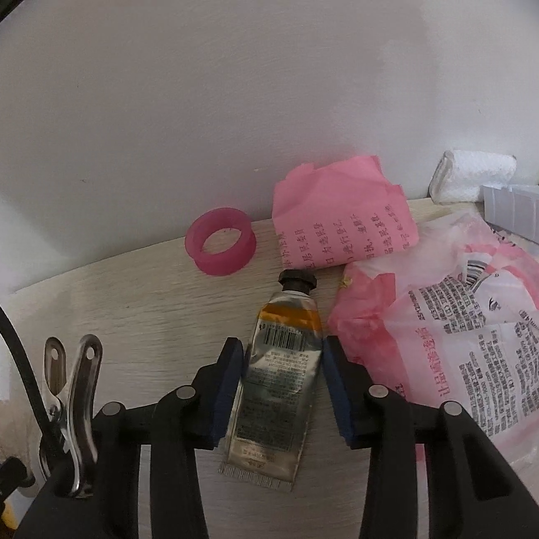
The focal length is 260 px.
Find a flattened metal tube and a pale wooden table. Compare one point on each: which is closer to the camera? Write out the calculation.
Flattened metal tube: at (280, 373), depth ≈ 10.3 cm
Pale wooden table: at (139, 315), depth ≈ 12.4 cm
Compare the depths: 10.3 < 12.4
Answer: flattened metal tube
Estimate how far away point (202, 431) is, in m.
0.064
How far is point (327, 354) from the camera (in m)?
0.103
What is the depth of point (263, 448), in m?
0.089
